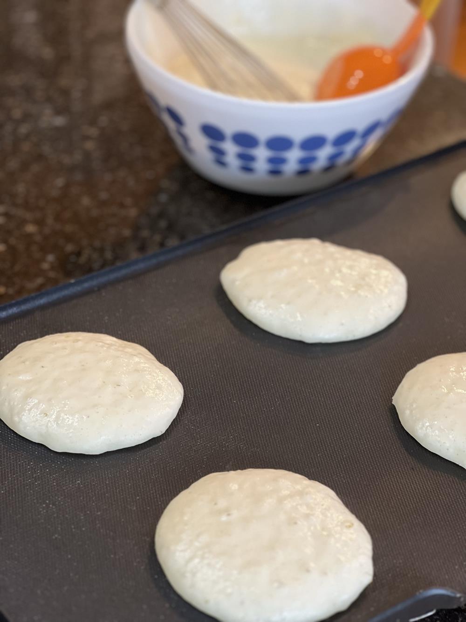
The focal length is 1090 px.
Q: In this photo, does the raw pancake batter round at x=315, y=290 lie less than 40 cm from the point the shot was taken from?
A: no
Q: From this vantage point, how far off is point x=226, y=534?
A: Roughly 50.2 cm.
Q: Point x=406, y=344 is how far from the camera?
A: That's 59.7 cm.
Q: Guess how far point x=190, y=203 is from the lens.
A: 72.2 cm from the camera.
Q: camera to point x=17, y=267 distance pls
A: Maybe 66.8 cm.
